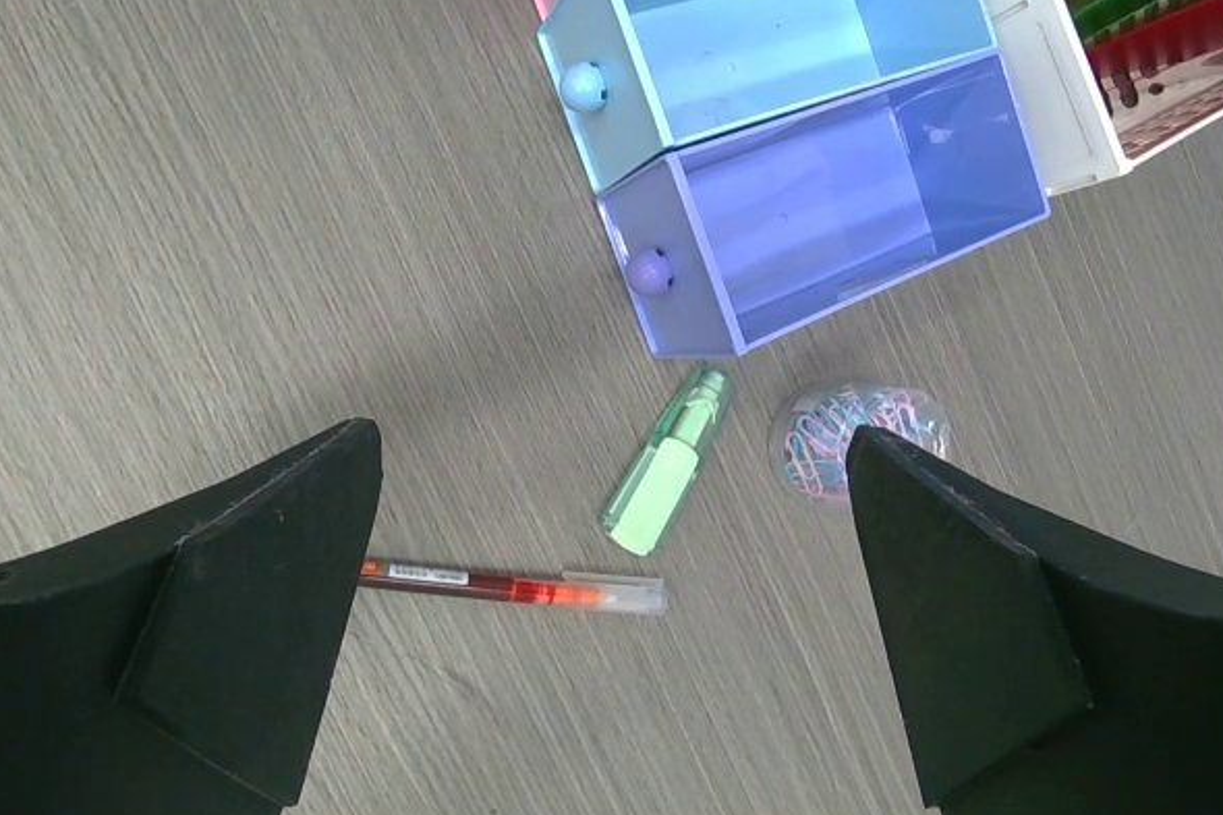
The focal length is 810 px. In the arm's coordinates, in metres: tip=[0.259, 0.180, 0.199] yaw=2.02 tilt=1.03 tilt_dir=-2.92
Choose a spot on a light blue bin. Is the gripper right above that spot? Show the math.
Light blue bin: pixel (689, 34)
Going straight down, the gripper lands at: (452, 438)
Offset right in the image ≈ 0.097 m
Offset up in the image ≈ 0.181 m
Image right, in the arm's axes = (cos(yaw), sin(yaw)) = (cos(2.02), sin(2.02)) = (-0.434, 0.901)
Image up, in the arm's axes = (-sin(yaw), cos(yaw)) = (-0.901, -0.434)
Move = offset right × image right + offset up × image up = 0.097 × (-0.434, 0.901) + 0.181 × (-0.901, -0.434) = (-0.205, 0.009) m
Target = tip + move = (0.259, 0.180) + (-0.205, 0.009) = (0.054, 0.189) m
Length of the move = √((-0.205)² + 0.009²) = 0.205 m
Lined up (within 0.02 m)? 0.205 ≥ 0.02, so no
